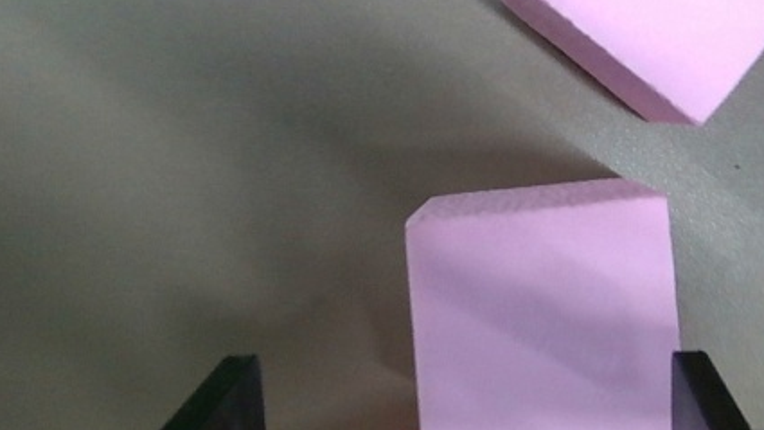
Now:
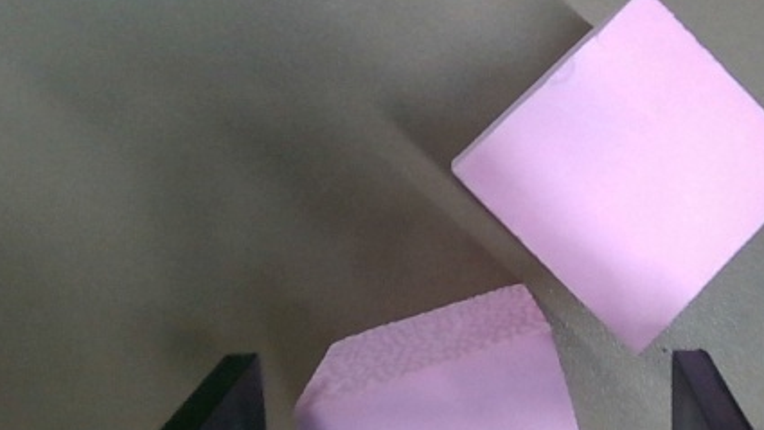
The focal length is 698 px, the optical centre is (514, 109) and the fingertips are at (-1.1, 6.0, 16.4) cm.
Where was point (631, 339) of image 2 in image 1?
[693, 109]
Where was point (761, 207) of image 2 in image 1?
out of view
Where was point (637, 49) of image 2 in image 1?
out of view
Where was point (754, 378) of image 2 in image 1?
out of view
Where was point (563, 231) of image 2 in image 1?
[613, 10]
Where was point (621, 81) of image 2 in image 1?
out of view
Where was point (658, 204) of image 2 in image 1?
out of view
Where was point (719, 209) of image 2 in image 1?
out of view
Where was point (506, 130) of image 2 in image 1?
out of view
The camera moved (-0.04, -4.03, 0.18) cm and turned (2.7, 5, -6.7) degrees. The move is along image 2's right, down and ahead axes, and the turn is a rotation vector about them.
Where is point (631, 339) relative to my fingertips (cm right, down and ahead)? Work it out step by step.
Same point in image 1: (693, 109)
Lens distortion: small
Corrected for the turn = (693, 109) rotated by (-2.7, -5, 6.7) degrees = (627, 159)
Disparity in y = 159 - 339 = -180 px
Pixels from centre = 159 - 109 = 50 px
Depth = (focal length * move down - pixels from centre * move ahead) / disparity = (698 * (-4.03) - 50 * 0.18) / (-180) = (-2812.94 - 9) / (-180) = -2821.94 / (-180) = 15.7 cm
Right of the camera = (x - centre x) * depth / focal length = (631 - 514) * 15.7 / 698 = 2.6 cm
Down from the camera = (y - centre y) * depth / focal length = (339 - 109) * 15.7 / 698 = 5.2 cm
From the fingertips = (right, down, depth) - fingertips = (2.6, 5.2, 15.7) - (-1.1, 6.0, 16.4) = (3.7, -0.8, -0.7) cm
Would closing now pinch that exact spot? maybe
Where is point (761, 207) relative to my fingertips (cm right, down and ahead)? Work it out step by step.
Same point in image 1: out of view, so can't triangulate
Estimated depth ~ 16.0 cm
Right of the camera = (x - centre x) * depth / focal length = (761 - 514) * 16.0 / 698 = 5.7 cm
Down from the camera = (y - centre y) * depth / focal length = (207 - 109) * 16.0 / 698 = 2.2 cm
From the fingertips = (right, down, depth) - fingertips = (5.7, 2.2, 16.0) - (-1.1, 6.0, 16.4) = (6.8, -3.8, -0.4) cm
Would closing now pinch that exact spot? no
